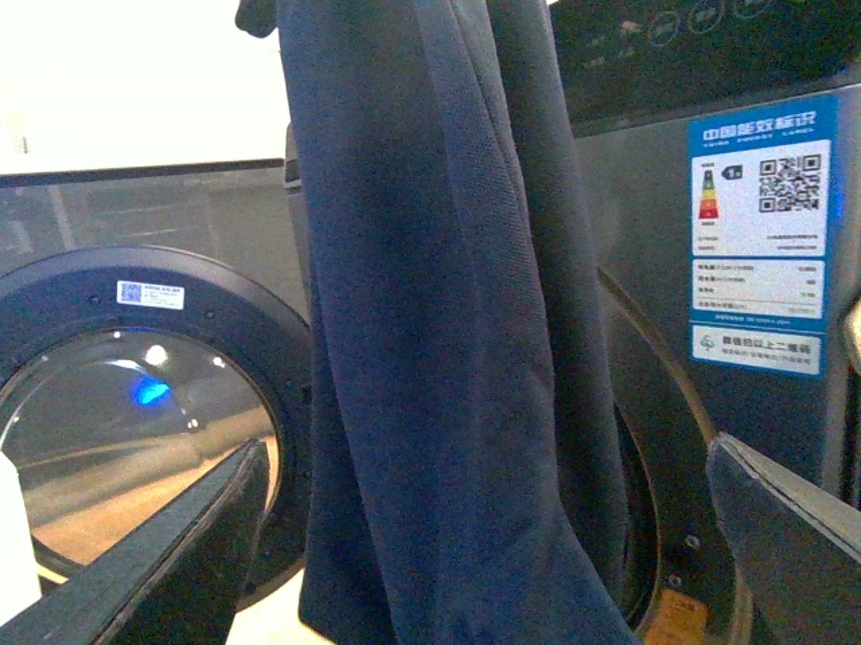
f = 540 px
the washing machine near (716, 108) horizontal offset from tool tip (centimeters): right by 14
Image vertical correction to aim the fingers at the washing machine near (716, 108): up
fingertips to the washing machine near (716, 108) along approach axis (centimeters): 21
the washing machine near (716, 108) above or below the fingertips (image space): above
